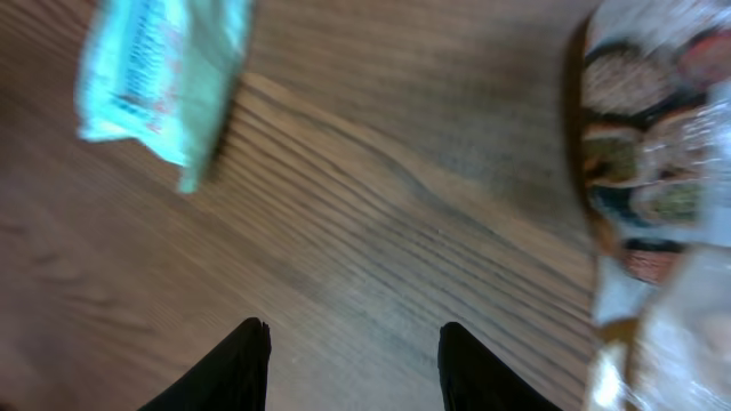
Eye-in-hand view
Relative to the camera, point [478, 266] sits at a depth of 138 millimetres.
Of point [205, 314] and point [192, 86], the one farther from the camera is point [205, 314].
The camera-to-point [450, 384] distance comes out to 85 millimetres.
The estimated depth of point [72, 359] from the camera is 268 millimetres.
